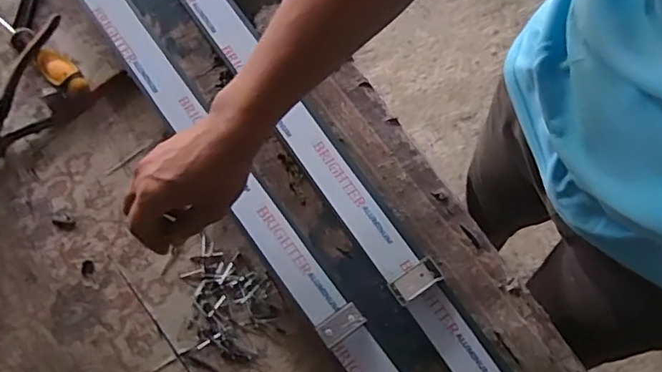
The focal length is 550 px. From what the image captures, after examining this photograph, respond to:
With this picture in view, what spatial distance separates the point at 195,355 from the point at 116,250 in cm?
14.0

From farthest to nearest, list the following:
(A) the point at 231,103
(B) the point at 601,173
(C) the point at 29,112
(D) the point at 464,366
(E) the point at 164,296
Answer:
1. (C) the point at 29,112
2. (E) the point at 164,296
3. (D) the point at 464,366
4. (A) the point at 231,103
5. (B) the point at 601,173

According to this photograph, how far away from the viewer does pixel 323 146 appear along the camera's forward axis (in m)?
0.592

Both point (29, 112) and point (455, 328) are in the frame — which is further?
point (29, 112)

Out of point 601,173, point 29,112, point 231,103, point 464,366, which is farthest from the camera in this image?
point 29,112

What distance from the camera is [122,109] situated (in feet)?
2.102

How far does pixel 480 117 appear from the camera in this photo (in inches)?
56.72

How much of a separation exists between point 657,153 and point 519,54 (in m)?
0.204

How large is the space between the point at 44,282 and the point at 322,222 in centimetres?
29.4

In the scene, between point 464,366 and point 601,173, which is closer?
point 601,173

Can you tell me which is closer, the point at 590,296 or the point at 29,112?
the point at 590,296

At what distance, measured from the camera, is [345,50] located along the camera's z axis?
44.4cm

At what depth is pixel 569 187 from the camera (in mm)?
496

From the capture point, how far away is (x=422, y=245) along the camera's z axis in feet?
1.911

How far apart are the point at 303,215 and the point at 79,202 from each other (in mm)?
242

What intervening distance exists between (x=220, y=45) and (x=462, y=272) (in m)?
0.366

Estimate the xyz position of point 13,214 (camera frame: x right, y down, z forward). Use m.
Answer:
(-0.339, 0.031, 0.607)

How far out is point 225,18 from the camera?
641mm

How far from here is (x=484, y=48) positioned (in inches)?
59.47

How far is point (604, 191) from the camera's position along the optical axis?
1.337 ft

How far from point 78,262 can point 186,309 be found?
12.7cm

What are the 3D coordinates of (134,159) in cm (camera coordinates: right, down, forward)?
(-21.7, -2.9, 62.1)

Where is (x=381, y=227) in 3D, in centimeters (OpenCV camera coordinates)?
(5.2, 4.2, 56.4)
